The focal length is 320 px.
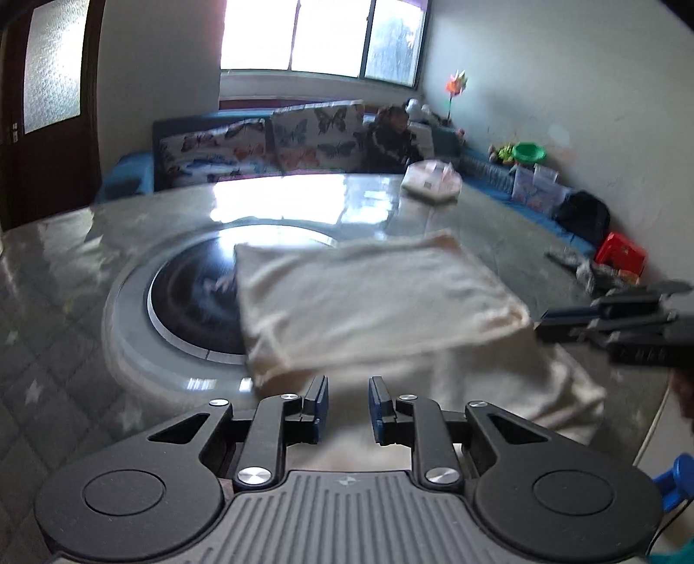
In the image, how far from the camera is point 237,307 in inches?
10.93

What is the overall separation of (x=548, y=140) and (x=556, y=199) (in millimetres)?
532

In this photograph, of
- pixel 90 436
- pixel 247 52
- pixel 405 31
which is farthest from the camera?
pixel 405 31

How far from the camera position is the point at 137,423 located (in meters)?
0.166

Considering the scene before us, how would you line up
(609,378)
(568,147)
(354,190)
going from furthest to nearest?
1. (568,147)
2. (354,190)
3. (609,378)

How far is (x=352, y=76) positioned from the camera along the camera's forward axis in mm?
2432

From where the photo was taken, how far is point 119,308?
249mm

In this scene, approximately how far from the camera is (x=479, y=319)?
29.1 centimetres

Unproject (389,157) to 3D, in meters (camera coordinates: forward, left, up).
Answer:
(1.766, -0.247, 0.879)

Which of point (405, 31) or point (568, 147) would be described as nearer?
point (568, 147)

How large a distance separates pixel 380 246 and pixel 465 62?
2.905 m

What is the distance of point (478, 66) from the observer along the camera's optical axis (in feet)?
6.661

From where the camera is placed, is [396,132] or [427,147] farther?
[427,147]

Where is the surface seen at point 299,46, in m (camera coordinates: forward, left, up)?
(2.047, 0.410, 2.192)

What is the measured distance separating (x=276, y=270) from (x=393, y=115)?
1938mm

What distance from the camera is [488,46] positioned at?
6.084 ft

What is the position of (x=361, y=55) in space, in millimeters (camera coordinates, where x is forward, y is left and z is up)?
(2319, -123, 2314)

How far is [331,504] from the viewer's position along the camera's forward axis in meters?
0.049

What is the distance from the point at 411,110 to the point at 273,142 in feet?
3.844

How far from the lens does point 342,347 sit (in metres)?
0.247

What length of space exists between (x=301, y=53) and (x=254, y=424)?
298.7 cm

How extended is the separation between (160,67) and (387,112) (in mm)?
1457

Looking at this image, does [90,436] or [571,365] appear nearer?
[90,436]
